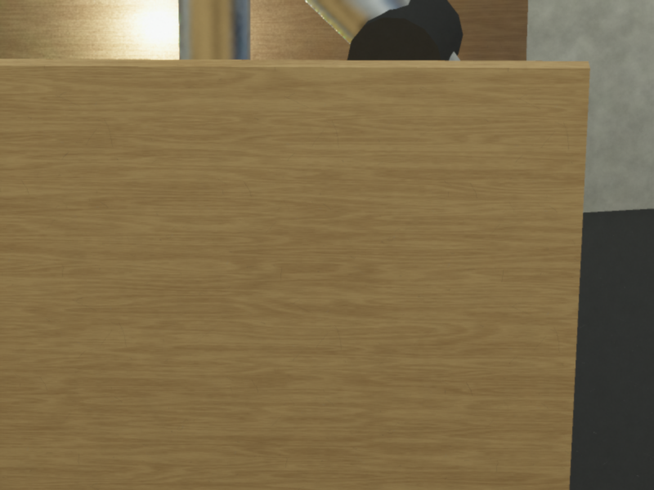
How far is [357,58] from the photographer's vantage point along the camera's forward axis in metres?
1.800

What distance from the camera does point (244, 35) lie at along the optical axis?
186.1cm

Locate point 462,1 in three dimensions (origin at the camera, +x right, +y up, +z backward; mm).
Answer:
(203, 367, -2668)

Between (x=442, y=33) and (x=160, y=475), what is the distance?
0.536 meters

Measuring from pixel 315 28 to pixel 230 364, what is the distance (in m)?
1.040

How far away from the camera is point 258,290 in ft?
5.668

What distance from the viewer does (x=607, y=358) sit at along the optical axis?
409.7 cm

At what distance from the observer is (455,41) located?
72.48 inches

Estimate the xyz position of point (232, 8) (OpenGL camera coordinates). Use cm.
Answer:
(-9.8, 24.5, -183.6)

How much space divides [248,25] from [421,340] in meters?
0.391

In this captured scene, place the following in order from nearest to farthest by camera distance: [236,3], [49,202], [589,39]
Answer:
[49,202] < [236,3] < [589,39]

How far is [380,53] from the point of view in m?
1.791

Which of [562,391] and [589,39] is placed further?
[589,39]

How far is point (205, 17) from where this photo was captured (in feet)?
6.019

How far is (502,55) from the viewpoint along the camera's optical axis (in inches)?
106.33

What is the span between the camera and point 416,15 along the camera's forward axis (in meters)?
1.790

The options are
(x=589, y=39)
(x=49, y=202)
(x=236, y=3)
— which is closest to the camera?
(x=49, y=202)

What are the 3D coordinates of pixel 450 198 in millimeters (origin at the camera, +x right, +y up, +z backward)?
(116, 44, -1676)

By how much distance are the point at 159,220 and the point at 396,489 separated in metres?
0.376

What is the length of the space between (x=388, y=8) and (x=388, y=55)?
1.95 inches

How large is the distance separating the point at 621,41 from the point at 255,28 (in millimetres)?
2157

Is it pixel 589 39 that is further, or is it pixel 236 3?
pixel 589 39

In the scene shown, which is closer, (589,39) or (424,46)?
(424,46)
